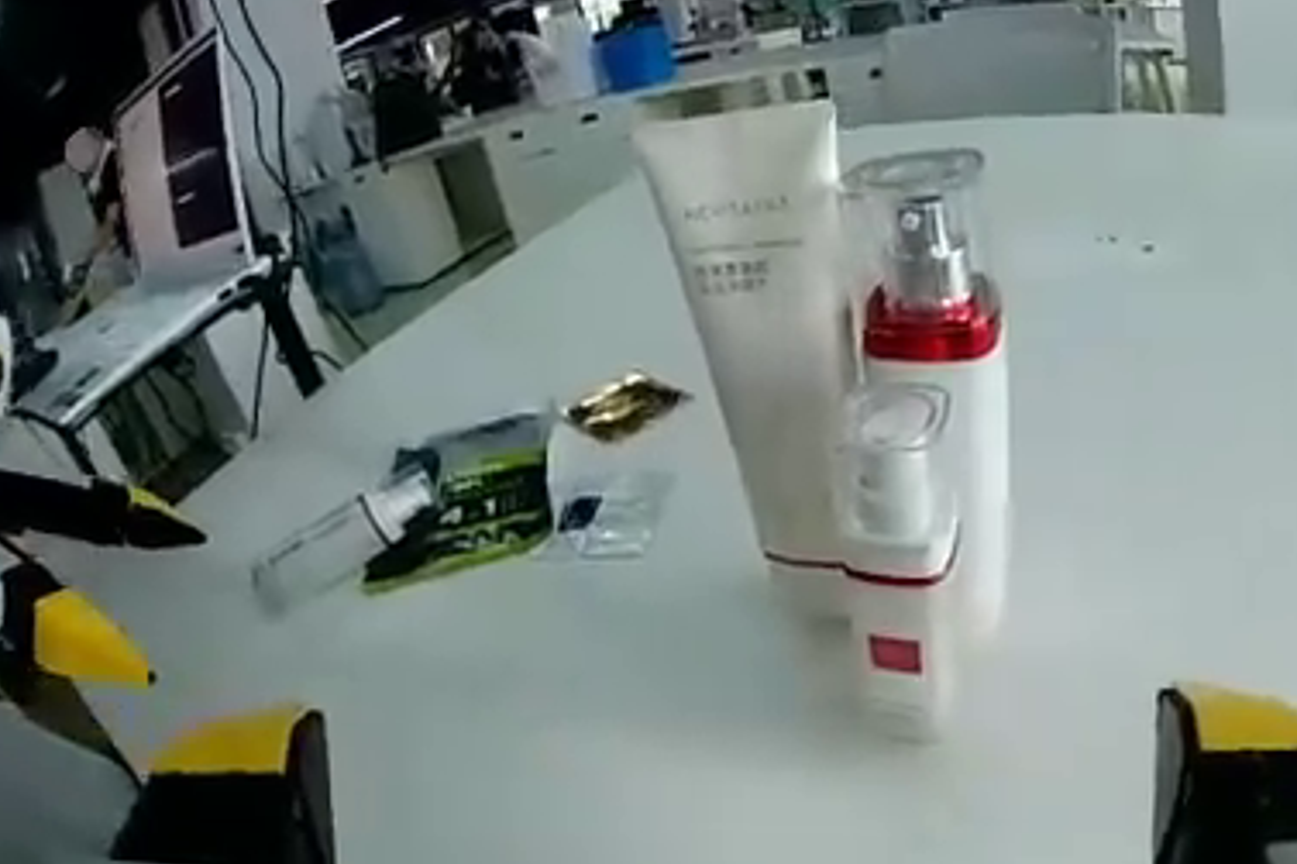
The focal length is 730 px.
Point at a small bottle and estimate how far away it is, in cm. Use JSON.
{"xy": [896, 497], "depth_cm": 16.4}
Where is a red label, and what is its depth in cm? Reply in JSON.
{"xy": [889, 652], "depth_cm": 18.7}
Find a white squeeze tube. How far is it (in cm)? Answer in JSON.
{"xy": [741, 184], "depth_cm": 19.6}
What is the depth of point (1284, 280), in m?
0.41
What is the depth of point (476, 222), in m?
3.73
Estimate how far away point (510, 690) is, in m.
0.27
